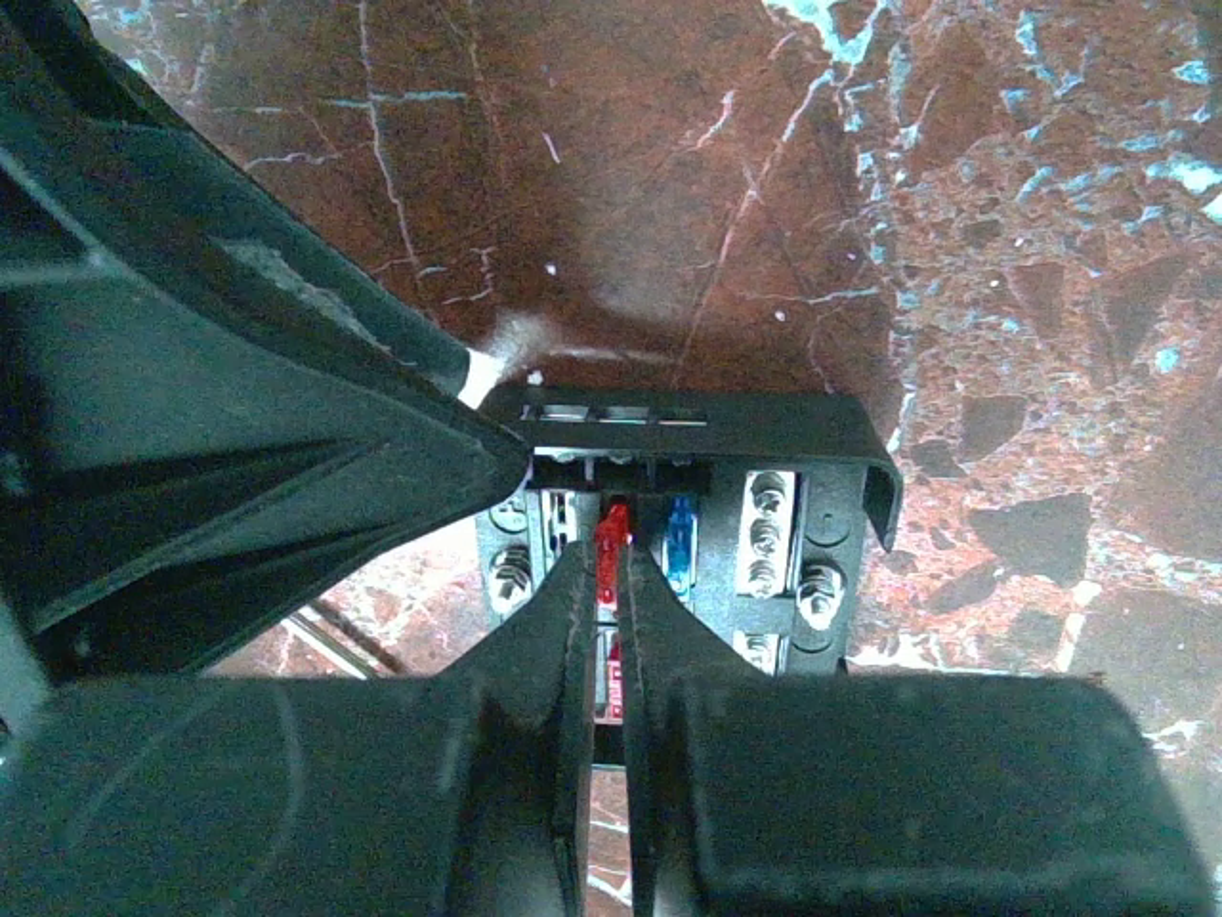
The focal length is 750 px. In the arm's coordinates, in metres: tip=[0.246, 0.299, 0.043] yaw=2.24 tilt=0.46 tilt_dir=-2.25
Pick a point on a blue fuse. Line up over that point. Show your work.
Blue fuse: pixel (680, 526)
Going straight down, the gripper lands at: (607, 482)
Gap right in the picture ~ 0.018 m
Gap up in the picture ~ 0.005 m, ignoring height (the point only appears below the landing spot because of the viewpoint)
Picture right, in the arm's axes = (cos(yaw), sin(yaw)) = (cos(2.24), sin(2.24)) = (-0.620, 0.784)
Picture up, in the arm's axes = (-sin(yaw), cos(yaw)) = (-0.784, -0.620)
Move = gap right * picture right + gap up * picture up = 0.018 * (-0.620, 0.784) + 0.005 * (-0.784, -0.620) = (-0.015, 0.011) m
Goal = tip + move = (0.246, 0.299) + (-0.015, 0.011) = (0.231, 0.310) m
Distance to move = sqrt((-0.015)**2 + 0.011**2) = 0.019 m
Already lined up (within 0.02 m)? 0.019 < 0.02, so yes
